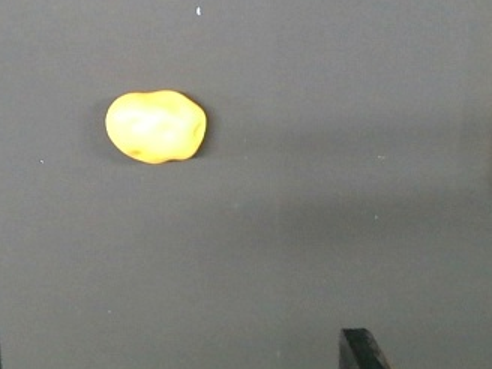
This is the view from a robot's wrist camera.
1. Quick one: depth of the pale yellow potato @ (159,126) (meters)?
~0.527 m
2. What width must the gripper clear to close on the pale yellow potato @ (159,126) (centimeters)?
~9.0 cm
